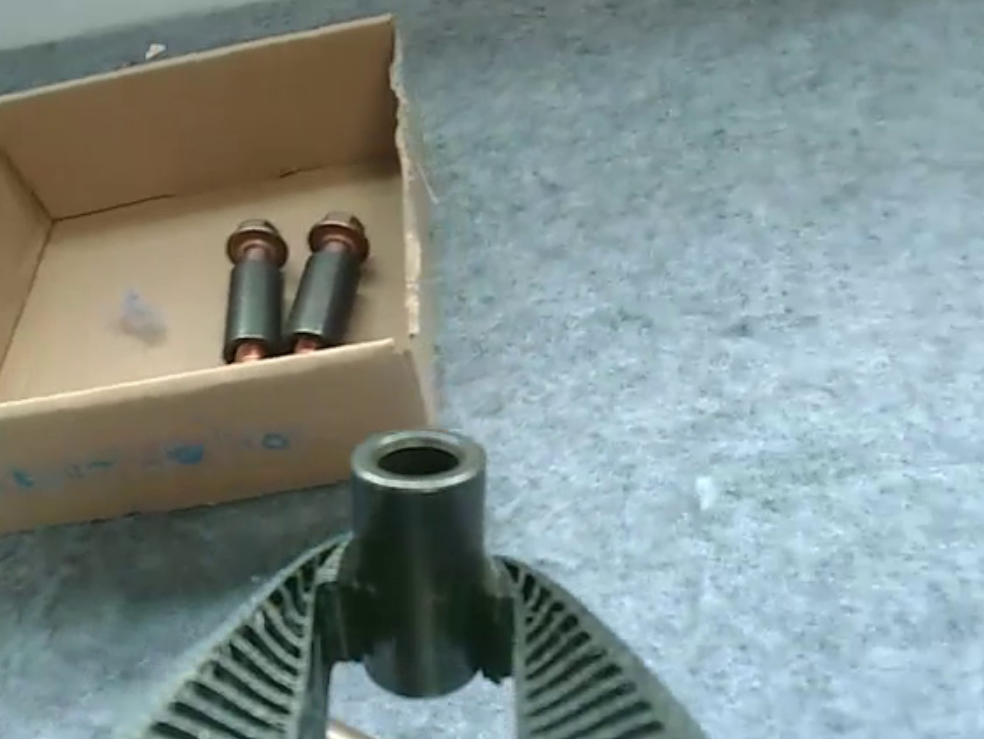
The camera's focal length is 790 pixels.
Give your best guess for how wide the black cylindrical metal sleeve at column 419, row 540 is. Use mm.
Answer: 20
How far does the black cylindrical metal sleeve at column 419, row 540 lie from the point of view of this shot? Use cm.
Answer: 10.0
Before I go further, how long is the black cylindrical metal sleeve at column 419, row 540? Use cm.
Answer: 3.7
